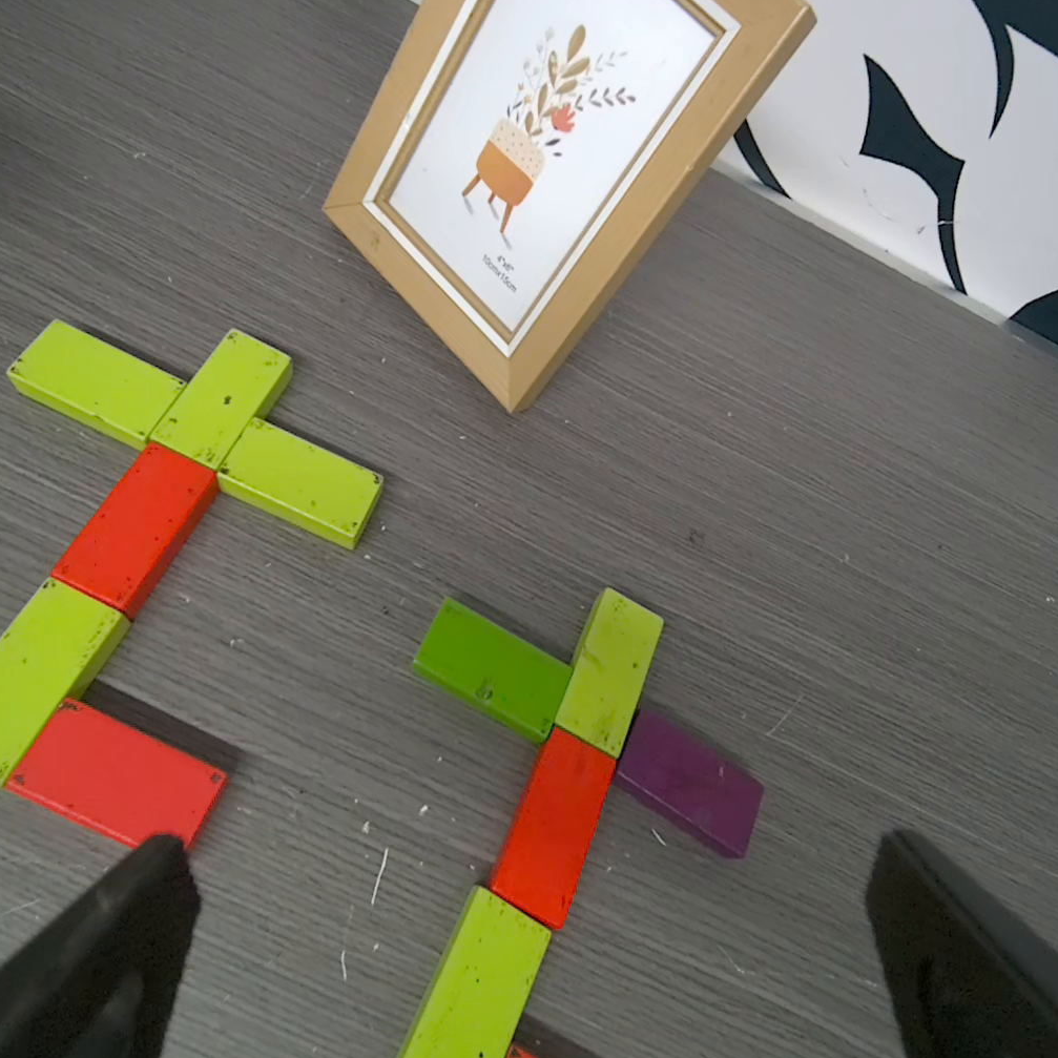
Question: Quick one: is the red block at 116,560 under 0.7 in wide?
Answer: no

